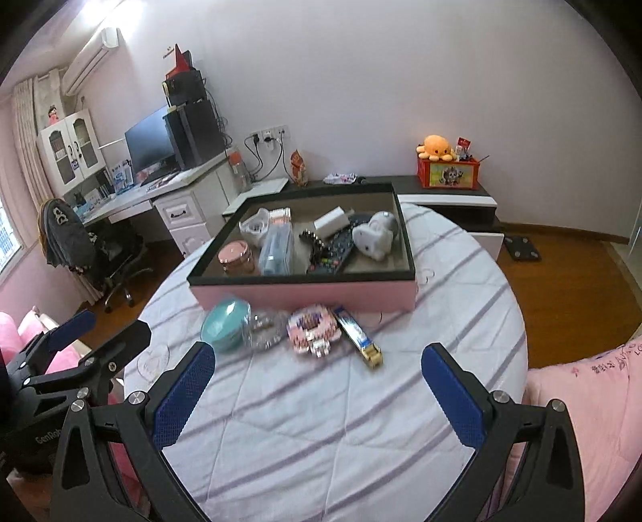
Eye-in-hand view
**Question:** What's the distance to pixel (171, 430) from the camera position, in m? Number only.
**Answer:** 0.062

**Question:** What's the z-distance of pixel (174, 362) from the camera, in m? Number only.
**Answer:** 0.262

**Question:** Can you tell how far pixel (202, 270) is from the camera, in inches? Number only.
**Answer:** 12.8

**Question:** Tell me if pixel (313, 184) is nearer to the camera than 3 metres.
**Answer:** yes

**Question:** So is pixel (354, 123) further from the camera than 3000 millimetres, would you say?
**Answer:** no

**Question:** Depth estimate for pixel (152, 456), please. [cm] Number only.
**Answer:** 4.0

